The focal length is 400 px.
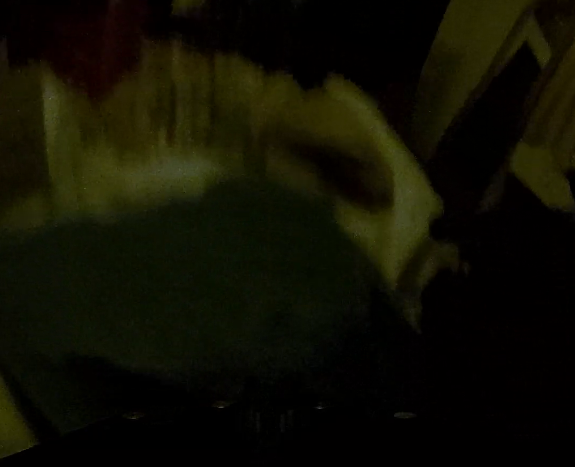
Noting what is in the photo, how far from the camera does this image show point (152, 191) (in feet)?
1.226

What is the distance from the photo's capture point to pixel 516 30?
1.648 meters

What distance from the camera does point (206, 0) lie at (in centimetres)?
163.0

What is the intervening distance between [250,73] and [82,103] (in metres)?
0.224

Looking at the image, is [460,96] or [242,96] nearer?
[242,96]

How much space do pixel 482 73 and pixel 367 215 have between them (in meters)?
1.924

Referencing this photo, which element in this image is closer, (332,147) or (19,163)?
(19,163)

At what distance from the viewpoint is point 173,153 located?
17.76 inches

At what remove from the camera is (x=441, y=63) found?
195.3 cm

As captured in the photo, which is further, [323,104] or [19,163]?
[323,104]

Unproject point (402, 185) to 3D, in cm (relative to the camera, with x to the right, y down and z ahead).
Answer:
(13.0, -5.6, 43.4)

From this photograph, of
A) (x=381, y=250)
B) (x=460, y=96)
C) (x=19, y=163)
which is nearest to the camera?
(x=19, y=163)

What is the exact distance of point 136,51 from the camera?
468mm

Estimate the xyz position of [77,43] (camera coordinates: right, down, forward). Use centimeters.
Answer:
(-29.7, -29.2, 47.6)

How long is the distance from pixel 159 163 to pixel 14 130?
0.558 ft

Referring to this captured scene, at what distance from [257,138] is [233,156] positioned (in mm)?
36

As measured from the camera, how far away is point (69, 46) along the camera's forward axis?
0.476 metres

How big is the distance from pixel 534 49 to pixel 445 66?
534 mm

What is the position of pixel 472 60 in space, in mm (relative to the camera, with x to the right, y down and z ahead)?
(1006, -971, 1853)

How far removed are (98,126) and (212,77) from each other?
0.157m

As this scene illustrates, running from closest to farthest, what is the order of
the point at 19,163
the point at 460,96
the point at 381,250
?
the point at 19,163
the point at 381,250
the point at 460,96

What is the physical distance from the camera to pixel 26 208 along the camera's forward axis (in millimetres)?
287

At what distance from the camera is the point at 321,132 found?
41.3 centimetres
